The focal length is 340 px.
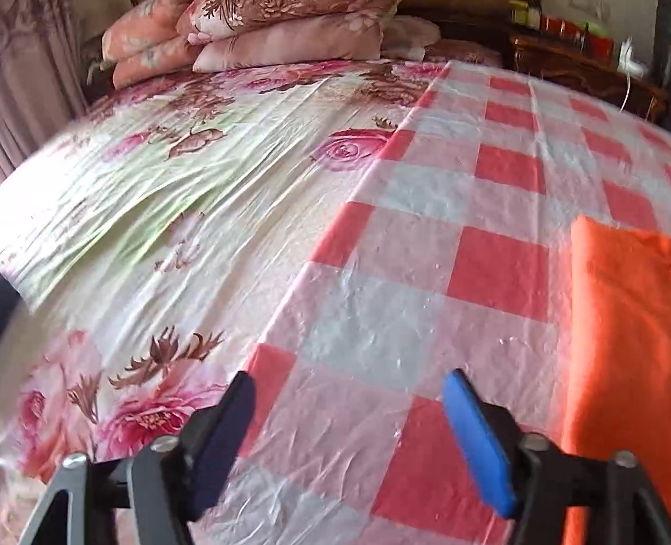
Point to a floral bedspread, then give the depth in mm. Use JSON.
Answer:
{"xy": [161, 194], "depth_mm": 478}

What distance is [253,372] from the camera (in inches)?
6.03

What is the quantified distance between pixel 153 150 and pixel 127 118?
1.353 ft

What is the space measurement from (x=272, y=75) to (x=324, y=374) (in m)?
0.903

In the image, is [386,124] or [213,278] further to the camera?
[386,124]

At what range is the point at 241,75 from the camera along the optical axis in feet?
2.841

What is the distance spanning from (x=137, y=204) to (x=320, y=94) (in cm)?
42.7

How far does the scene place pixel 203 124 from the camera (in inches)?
25.37

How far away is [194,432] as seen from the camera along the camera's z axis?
75mm

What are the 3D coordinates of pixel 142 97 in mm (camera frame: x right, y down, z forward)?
(-711, -649, 967)

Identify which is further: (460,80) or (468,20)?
(468,20)

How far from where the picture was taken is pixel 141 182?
521mm

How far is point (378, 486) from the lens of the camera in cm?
11.4

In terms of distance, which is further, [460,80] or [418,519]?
[460,80]

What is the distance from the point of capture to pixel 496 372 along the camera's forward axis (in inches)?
5.39

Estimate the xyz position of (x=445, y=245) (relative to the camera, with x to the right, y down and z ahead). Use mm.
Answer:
(63, -16, 187)

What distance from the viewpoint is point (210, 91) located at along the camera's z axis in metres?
0.808

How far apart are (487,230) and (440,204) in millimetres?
36
